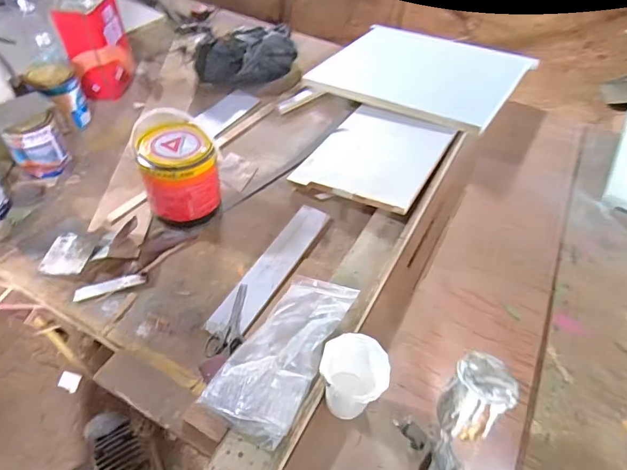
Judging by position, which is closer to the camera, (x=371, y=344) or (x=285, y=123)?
(x=371, y=344)

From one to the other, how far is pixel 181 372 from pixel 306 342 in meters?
0.208

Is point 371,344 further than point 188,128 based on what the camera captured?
No

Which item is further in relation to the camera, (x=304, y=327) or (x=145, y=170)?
(x=145, y=170)

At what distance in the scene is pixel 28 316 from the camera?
152.9 cm

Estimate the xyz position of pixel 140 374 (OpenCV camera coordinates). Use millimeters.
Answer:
(-278, 225, 686)

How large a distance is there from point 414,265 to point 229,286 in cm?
36.9

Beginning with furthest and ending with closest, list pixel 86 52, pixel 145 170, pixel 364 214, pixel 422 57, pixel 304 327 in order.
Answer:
pixel 422 57
pixel 86 52
pixel 364 214
pixel 145 170
pixel 304 327

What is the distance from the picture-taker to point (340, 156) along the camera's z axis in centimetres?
100.3

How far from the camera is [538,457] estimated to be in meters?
0.619

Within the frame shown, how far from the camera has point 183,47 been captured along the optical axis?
4.462ft

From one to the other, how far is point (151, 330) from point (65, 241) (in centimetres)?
28.4

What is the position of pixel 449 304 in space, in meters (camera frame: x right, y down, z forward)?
(0.254, 0.130, 0.788)

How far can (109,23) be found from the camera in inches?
43.74

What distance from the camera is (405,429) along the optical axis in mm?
603

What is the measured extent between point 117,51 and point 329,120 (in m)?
0.607

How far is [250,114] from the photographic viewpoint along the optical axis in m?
1.171

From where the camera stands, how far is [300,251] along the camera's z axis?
0.858m

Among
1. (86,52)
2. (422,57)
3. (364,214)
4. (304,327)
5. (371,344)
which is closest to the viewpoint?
(371,344)

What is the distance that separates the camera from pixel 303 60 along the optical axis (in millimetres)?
1354

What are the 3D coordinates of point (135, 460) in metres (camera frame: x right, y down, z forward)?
(-0.357, 0.454, 0.860)

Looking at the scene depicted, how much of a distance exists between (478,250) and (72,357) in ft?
4.554

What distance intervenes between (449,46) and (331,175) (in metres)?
0.776
